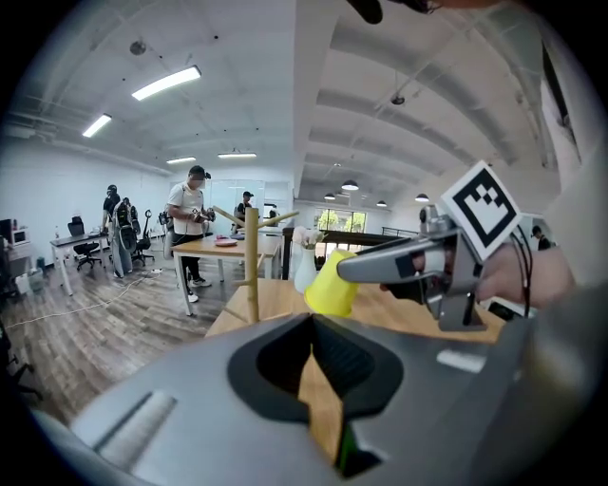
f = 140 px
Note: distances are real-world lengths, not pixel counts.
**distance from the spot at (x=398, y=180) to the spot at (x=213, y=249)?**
Roughly 7196 mm.

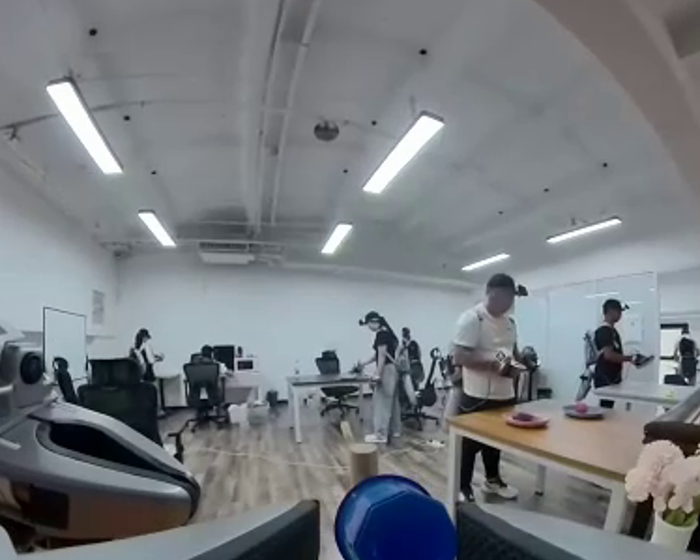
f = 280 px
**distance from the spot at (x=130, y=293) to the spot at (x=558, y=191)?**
Roughly 7609 mm.

